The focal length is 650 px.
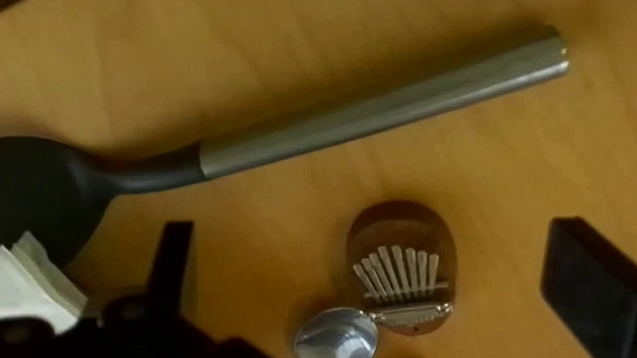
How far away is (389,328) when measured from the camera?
0.335 metres

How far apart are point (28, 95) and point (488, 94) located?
219 mm

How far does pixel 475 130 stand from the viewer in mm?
302

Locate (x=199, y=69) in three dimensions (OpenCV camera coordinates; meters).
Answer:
(-0.056, -0.051, 0.302)

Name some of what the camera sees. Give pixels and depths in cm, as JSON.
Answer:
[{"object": "spoon bowl", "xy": [337, 345], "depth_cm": 33.6}]

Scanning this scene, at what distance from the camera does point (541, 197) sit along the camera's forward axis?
12.34 inches

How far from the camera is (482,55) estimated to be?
0.271 meters

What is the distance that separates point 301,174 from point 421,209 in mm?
60

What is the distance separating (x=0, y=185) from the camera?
31.4cm

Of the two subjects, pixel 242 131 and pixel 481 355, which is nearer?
pixel 242 131

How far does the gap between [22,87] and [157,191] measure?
0.090 m

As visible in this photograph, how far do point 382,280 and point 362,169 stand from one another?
2.09 inches

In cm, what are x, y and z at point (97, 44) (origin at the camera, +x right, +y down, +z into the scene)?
(-10.5, -6.4, 30.1)

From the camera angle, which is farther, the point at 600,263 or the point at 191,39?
the point at 191,39

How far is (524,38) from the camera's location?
0.887 ft

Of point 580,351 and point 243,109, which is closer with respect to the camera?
point 243,109

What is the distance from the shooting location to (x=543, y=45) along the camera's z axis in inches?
10.44

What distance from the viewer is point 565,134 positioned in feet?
0.982
